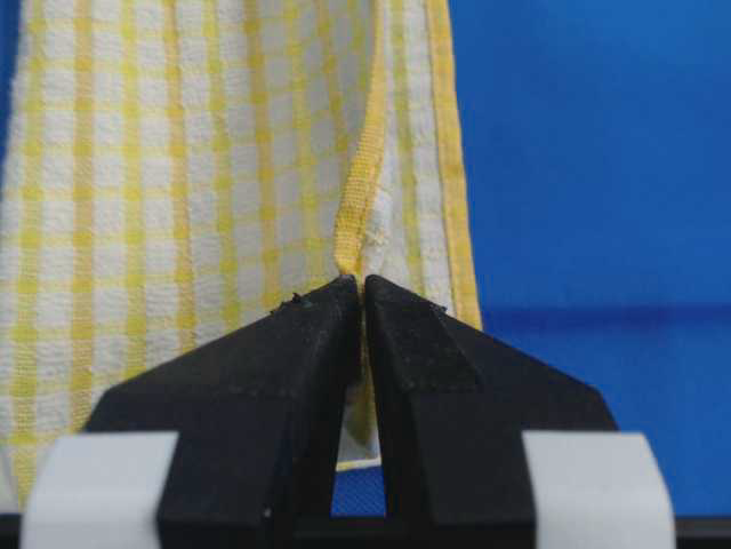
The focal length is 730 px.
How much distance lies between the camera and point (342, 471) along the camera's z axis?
0.20 meters

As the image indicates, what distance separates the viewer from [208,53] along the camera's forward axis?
22.7 centimetres

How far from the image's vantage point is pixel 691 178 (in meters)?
0.25

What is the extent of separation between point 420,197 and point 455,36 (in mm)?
65

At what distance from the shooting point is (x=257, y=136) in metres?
0.22

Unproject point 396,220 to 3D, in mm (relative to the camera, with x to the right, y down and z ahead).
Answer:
(13, -15, 221)

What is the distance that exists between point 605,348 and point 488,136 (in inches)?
3.04

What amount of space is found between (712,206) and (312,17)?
148 mm

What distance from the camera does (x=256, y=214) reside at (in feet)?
0.70

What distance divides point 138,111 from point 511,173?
11.8 cm

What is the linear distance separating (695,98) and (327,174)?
0.14m

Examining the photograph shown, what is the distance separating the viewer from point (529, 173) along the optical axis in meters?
0.24

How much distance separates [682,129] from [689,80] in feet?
0.07

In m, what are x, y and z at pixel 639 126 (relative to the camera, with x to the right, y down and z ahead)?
(0.099, -0.050, 0.251)

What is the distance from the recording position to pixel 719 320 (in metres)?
0.23

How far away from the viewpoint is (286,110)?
0.22m

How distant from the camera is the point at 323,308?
0.12 m

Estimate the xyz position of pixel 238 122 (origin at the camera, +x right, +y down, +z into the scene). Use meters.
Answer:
(-0.035, -0.045, 0.222)
